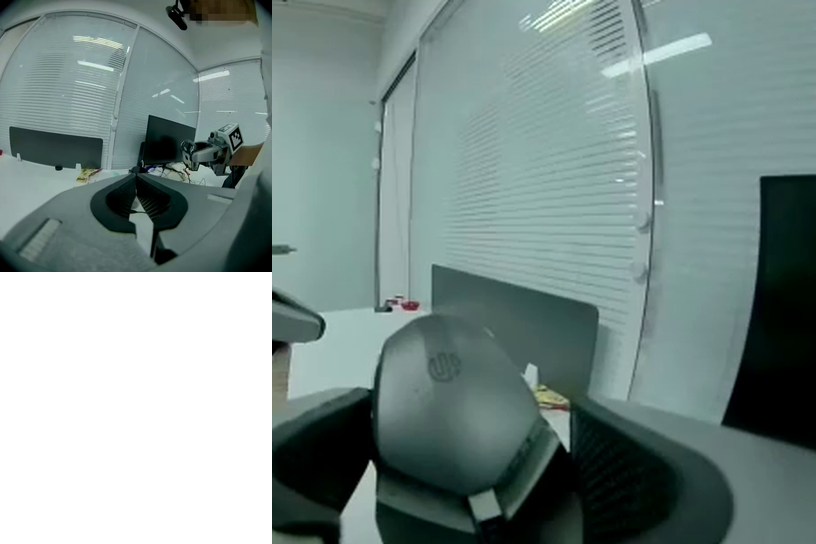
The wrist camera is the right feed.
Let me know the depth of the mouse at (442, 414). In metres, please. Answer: 0.086
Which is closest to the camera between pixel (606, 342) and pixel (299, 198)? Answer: pixel (606, 342)
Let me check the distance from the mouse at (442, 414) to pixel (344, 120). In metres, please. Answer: 2.724
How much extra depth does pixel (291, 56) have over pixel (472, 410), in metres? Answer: 1.180
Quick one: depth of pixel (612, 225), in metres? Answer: 0.595
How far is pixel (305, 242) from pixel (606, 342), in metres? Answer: 2.342
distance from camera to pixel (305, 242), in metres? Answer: 1.645
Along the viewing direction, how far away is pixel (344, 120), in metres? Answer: 1.740
